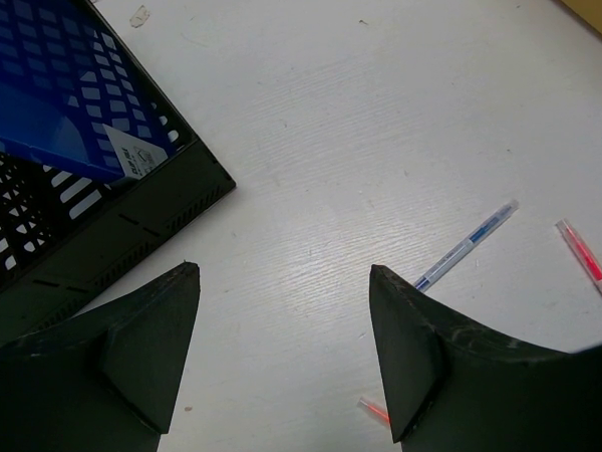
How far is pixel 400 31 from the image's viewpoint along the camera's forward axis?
1.323 ft

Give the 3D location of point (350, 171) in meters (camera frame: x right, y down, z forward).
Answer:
(0.046, -0.051, 0.367)

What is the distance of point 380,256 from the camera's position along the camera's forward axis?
33.8cm

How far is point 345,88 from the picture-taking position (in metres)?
0.394

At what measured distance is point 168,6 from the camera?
1.547 feet

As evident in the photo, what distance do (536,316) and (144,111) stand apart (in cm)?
40.3

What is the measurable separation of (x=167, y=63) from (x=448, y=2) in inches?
12.21

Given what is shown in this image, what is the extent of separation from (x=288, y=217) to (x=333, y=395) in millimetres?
156

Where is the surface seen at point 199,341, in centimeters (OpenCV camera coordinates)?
(-8.9, 10.1, 34.3)

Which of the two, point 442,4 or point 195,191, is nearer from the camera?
point 195,191

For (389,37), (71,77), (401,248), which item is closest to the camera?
(401,248)

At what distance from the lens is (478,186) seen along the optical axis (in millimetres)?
342

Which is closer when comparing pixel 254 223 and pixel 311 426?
pixel 311 426

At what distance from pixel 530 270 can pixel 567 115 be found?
147 mm

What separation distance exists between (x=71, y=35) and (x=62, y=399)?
1.449 ft

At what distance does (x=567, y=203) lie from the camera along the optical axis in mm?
326

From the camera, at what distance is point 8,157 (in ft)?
1.411

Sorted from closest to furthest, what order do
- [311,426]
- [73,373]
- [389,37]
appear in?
[73,373] < [311,426] < [389,37]

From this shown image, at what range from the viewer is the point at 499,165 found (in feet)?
1.131

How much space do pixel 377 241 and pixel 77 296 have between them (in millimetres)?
271

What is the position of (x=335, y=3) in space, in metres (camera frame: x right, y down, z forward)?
(0.038, -0.242, 0.428)

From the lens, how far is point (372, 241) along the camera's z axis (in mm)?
343

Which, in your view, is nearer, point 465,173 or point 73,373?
point 73,373
